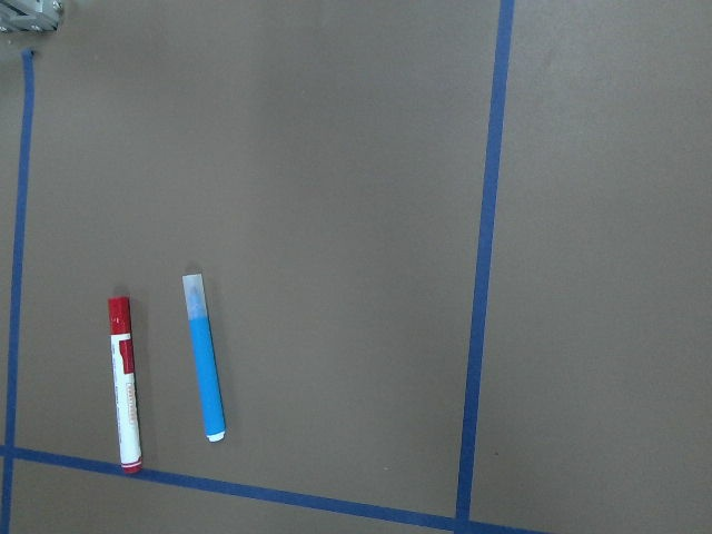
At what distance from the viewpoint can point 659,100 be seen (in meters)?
0.36

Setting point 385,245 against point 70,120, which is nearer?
point 385,245

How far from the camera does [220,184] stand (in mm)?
419

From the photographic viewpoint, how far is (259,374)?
0.41 meters

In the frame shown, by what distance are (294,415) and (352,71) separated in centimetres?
27.4

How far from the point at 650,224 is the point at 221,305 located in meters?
0.33

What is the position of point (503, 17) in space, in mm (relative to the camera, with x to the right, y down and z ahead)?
(108, -183, 378)

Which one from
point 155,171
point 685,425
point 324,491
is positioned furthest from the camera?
point 155,171

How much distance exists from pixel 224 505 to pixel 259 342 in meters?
0.14

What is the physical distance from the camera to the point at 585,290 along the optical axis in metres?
0.37

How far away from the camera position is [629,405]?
1.187 ft

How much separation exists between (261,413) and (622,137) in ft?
1.12

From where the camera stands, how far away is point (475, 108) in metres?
0.38

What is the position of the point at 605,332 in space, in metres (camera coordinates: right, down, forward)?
(0.177, 0.048, 0.365)

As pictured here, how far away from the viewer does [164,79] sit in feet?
1.40

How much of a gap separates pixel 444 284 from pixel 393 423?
113 millimetres

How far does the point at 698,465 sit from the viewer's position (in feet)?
1.16

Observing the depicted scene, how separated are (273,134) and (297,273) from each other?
0.11 metres

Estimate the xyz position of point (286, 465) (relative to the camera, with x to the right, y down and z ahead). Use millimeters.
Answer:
(-56, 159, 408)

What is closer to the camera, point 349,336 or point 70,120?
point 349,336

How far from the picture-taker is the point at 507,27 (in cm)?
37.7

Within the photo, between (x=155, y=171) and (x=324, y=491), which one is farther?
(x=155, y=171)

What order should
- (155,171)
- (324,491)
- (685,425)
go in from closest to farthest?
(685,425)
(324,491)
(155,171)
